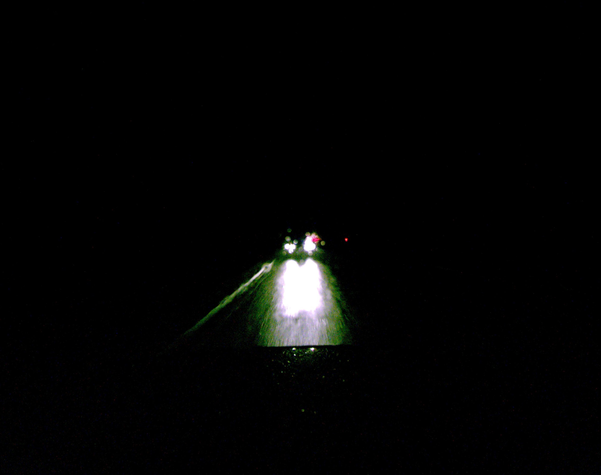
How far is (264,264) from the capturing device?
12.6 metres

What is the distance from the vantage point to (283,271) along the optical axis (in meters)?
10.4

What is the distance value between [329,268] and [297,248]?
658 centimetres

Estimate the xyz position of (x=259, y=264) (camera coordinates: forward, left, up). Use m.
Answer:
(12.59, 2.53, -1.47)

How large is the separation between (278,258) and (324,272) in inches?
271

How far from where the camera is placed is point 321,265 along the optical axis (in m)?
12.1

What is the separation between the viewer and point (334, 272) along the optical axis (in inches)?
378

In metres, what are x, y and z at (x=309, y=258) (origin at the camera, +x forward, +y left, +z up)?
(17.34, -0.62, -1.51)

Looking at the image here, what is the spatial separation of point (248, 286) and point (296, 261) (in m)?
8.14

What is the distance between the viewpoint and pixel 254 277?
8.48m

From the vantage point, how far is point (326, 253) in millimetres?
20668

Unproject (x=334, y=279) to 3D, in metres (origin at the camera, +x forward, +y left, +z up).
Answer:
(8.13, -1.25, -1.53)

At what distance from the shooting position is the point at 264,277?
8.99m

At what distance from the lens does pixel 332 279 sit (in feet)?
26.6

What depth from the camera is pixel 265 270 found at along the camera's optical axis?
10.5m
